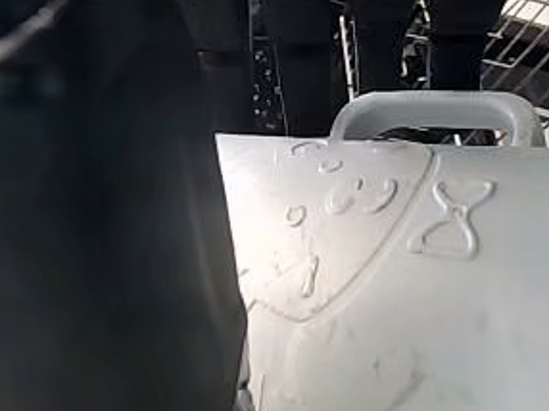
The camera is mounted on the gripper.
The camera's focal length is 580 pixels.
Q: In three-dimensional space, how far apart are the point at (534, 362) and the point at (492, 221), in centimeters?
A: 1.9
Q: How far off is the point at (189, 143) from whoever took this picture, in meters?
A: 0.059
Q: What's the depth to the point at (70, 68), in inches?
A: 1.9
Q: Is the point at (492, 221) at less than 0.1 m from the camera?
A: yes
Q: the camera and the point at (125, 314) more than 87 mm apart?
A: no
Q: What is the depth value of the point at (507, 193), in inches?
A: 3.1
